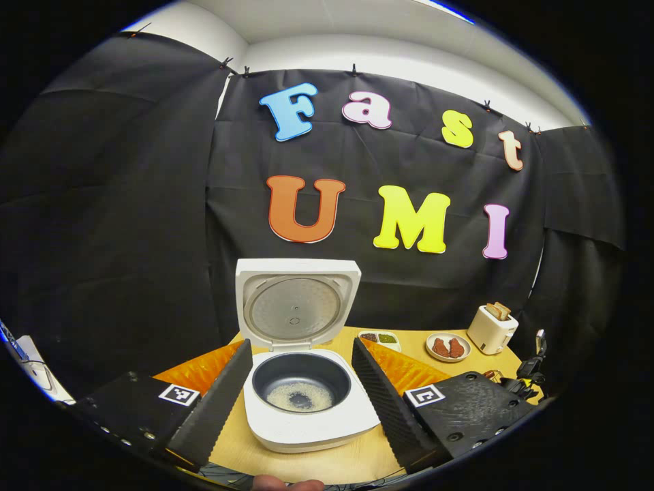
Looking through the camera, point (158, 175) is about 54.1 centimetres away.
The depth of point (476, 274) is 83.4 centimetres.
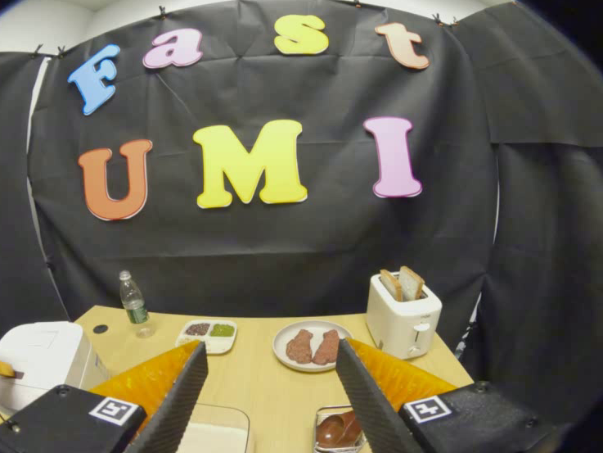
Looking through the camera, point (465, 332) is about 93.1 centimetres away.
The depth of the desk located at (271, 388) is 45.5 centimetres.
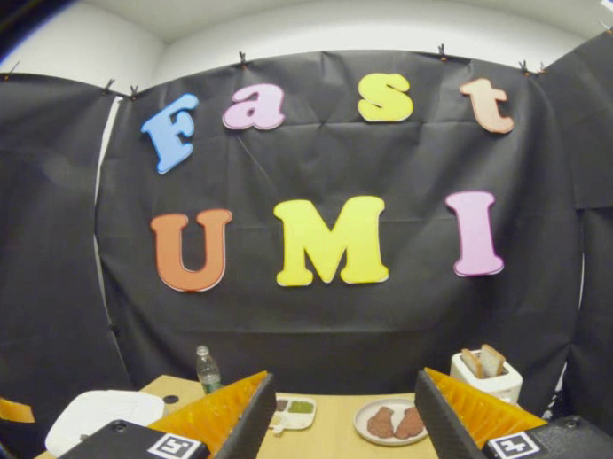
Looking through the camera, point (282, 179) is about 95.6 centimetres away.
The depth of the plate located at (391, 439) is 44.9 centimetres.
